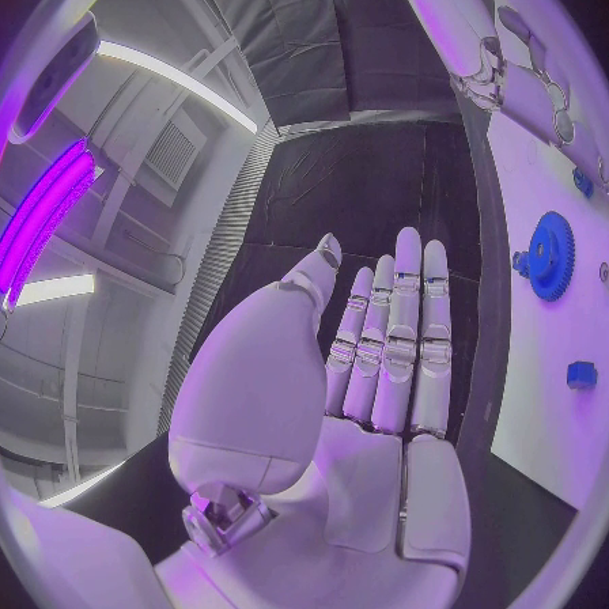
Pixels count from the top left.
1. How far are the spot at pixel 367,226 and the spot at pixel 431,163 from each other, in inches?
17.2 inches
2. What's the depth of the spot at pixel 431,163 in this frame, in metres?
0.663 metres
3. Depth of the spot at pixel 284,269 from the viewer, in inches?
36.4 inches
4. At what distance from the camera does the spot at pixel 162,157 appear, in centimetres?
122.0 centimetres
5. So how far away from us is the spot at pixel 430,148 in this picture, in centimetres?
67.9 centimetres
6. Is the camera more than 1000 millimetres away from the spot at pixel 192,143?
yep
